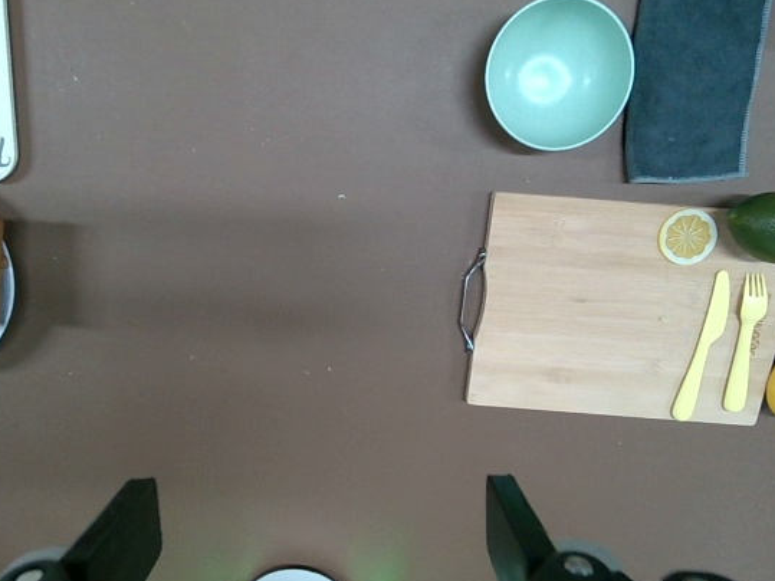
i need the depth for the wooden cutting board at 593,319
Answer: about 59.6 centimeters
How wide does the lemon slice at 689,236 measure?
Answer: about 5.9 centimeters
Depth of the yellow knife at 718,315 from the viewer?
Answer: about 59.0 centimeters
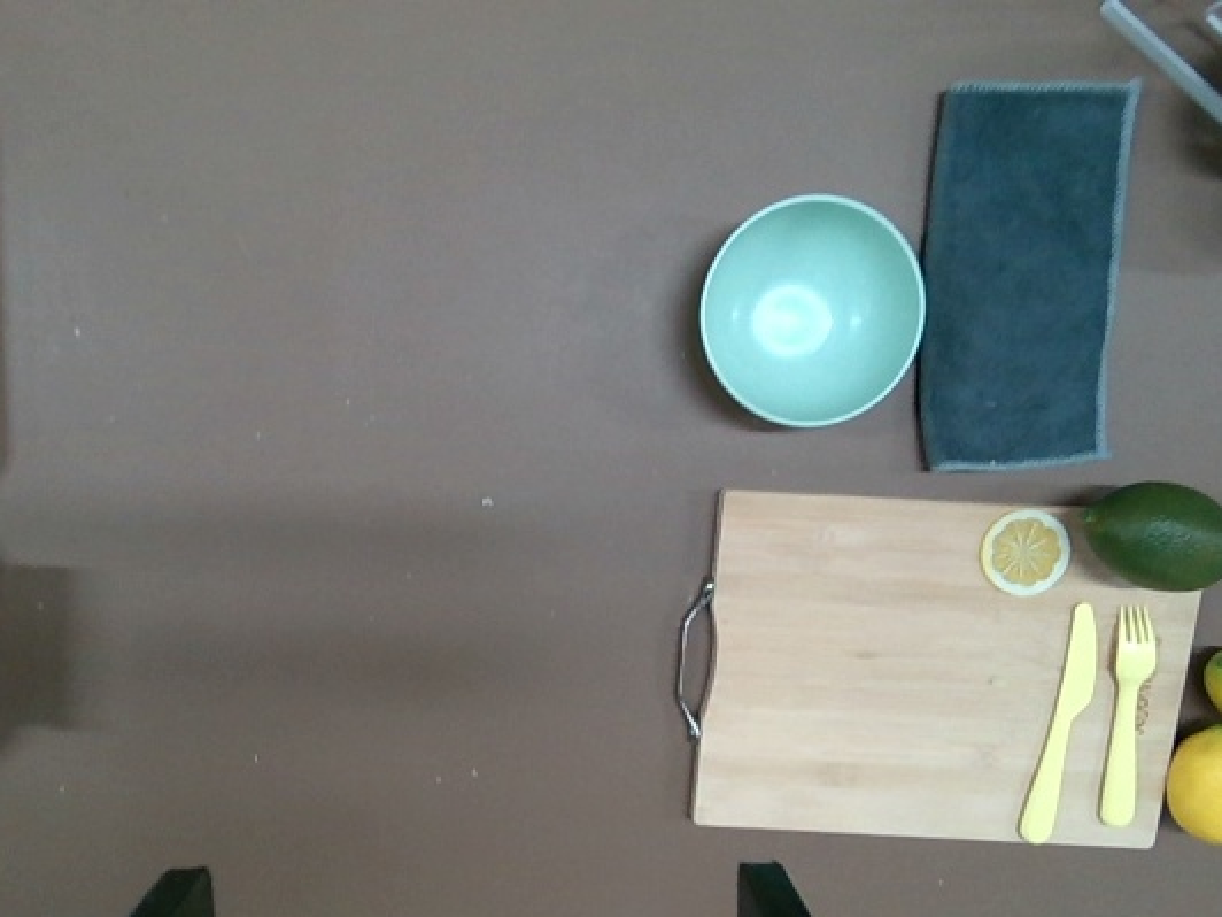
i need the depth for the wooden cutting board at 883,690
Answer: about 60.7 centimeters
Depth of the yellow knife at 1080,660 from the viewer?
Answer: about 60.0 centimeters
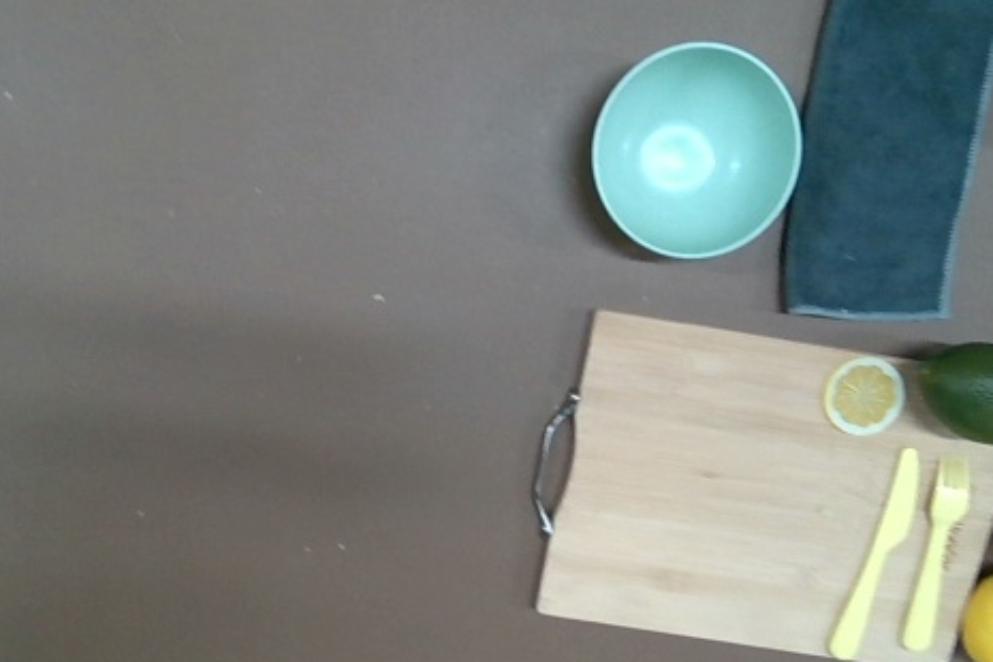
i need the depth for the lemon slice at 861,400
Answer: about 59.9 centimeters
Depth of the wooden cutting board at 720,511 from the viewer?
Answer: about 61.9 centimeters
